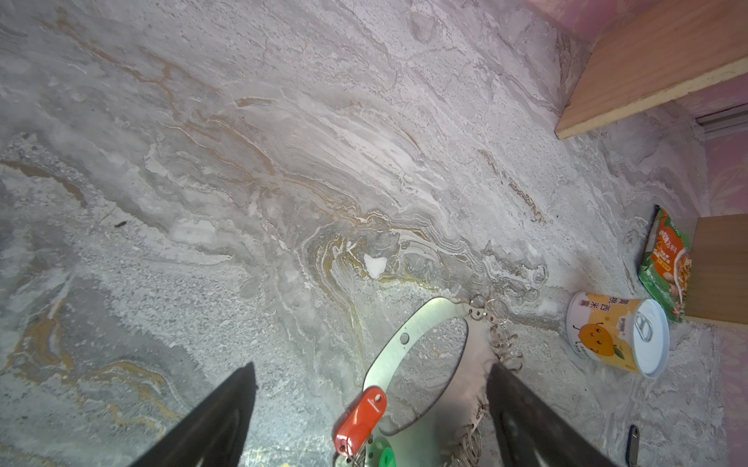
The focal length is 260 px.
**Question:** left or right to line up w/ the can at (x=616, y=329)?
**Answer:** right

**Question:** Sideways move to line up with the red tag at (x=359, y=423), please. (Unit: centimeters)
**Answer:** left by 0.7 cm

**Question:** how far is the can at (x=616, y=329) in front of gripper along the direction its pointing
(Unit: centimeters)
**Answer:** 13.3 cm

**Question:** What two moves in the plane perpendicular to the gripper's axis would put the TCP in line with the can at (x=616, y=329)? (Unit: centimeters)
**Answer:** right by 25.6 cm, down by 12.0 cm

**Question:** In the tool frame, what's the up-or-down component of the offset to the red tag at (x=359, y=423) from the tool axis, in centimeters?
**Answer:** down by 12.2 cm

